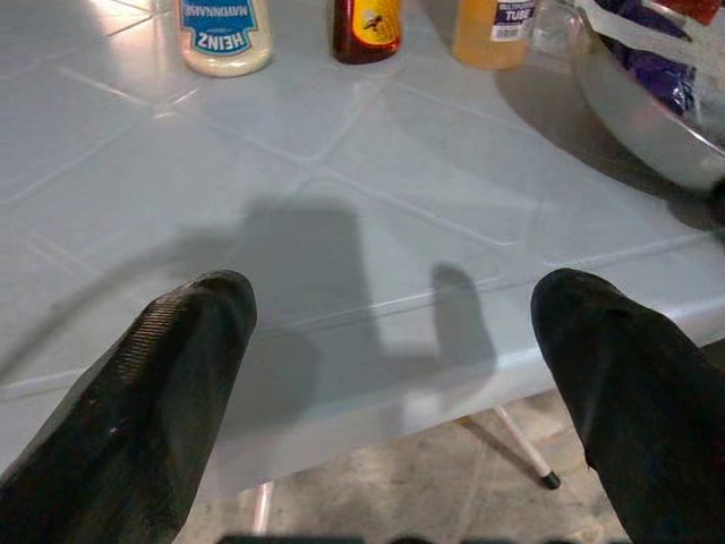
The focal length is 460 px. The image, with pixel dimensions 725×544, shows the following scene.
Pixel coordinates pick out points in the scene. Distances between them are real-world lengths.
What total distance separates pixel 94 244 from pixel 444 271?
145mm

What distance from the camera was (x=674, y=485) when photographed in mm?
61

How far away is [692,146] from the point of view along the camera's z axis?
0.652 feet

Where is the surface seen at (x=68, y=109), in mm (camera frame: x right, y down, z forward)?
(-174, -94, 270)

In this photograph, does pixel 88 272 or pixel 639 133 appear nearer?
pixel 88 272

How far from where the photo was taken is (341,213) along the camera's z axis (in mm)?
213

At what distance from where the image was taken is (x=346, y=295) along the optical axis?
179 mm

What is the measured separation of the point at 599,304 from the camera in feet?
0.27

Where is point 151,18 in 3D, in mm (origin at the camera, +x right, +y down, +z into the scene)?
(-176, -205, 377)

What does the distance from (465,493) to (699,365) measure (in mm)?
849

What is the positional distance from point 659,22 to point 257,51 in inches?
9.43

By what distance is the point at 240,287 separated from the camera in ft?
0.32

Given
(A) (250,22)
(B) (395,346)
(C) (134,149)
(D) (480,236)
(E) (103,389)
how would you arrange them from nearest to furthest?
(E) (103,389) < (B) (395,346) < (D) (480,236) < (C) (134,149) < (A) (250,22)

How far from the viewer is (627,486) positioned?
0.230 ft

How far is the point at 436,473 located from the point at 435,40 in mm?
724

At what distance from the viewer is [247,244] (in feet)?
0.64

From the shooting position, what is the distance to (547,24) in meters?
0.35

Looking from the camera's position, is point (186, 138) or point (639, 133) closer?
point (639, 133)

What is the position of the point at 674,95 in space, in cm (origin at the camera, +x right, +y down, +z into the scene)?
(14.7, -8.3, 21.9)

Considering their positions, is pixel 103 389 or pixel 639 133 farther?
pixel 639 133

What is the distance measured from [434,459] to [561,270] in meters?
0.83

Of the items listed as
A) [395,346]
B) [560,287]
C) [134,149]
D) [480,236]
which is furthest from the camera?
[134,149]

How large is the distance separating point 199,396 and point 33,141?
243mm
